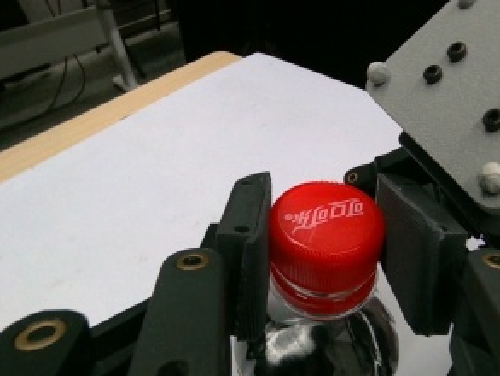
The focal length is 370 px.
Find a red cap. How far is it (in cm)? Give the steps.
Pixel: (326, 219)
Edges: (326, 183), (326, 317)
Apparent size = 317 - 183 = 134 px
Actual size ≈ 3.6 cm
Depth = focal length * actual size / apparent size = 370 * 3.6 / 134 = 9.9 cm
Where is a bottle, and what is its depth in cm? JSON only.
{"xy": [321, 359], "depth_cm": 11.9}
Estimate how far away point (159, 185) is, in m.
0.413
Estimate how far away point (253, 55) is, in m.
0.629
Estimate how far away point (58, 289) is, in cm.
32.4
